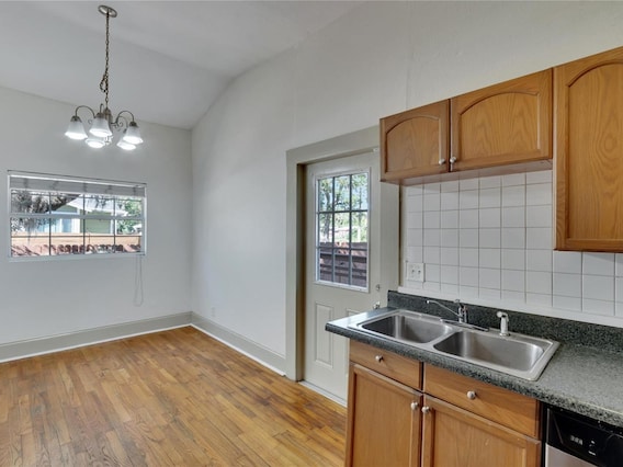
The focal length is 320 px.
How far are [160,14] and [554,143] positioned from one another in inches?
120

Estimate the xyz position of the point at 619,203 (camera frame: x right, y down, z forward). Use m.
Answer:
(1.13, -0.11, 1.17)

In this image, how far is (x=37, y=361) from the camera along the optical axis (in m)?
3.52

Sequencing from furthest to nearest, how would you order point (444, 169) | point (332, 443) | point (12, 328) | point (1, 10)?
point (12, 328), point (1, 10), point (332, 443), point (444, 169)

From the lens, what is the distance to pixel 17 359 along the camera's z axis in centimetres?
355

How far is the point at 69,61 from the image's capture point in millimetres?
3267

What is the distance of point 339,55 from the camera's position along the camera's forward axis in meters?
2.63

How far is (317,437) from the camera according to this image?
2.21 meters

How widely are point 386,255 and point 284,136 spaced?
5.25ft

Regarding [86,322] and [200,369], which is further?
[86,322]

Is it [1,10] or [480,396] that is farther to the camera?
[1,10]

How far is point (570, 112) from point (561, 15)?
0.67 m

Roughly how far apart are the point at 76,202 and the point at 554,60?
476 centimetres

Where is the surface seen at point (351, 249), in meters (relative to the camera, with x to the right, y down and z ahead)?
(0.33, 0.13, 2.66)

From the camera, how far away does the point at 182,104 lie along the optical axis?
4212 mm

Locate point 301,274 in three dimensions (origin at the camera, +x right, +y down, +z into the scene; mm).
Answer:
(-95, 383, 3013)

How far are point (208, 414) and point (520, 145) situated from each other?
2.69 meters

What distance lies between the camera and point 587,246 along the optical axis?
1.23 metres

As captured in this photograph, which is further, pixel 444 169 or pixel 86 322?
pixel 86 322

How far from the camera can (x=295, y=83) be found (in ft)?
9.86

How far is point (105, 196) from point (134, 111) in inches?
45.3

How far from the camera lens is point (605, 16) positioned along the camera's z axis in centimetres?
143

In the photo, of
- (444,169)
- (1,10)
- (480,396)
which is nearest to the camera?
(480,396)
